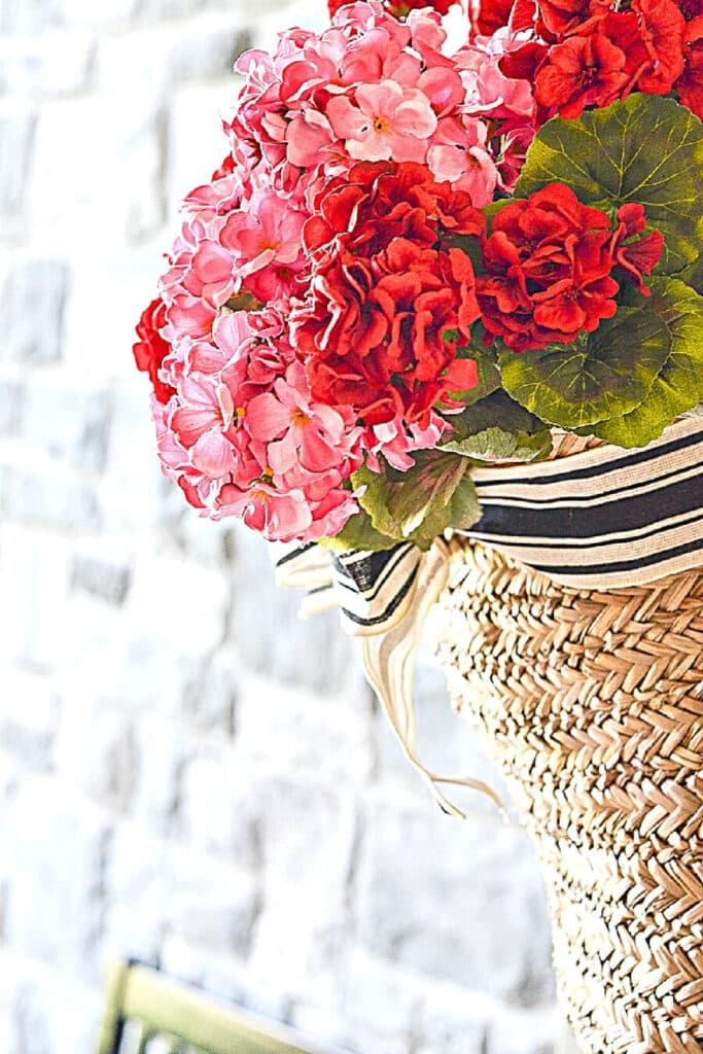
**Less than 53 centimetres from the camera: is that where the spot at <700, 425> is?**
Nope

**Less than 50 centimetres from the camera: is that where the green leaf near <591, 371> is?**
Nope

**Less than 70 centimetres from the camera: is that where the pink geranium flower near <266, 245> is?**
Nope

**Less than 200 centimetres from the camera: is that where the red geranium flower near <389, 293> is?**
Yep

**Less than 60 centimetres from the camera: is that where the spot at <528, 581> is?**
Nope

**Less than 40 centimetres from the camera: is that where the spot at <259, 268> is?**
Nope

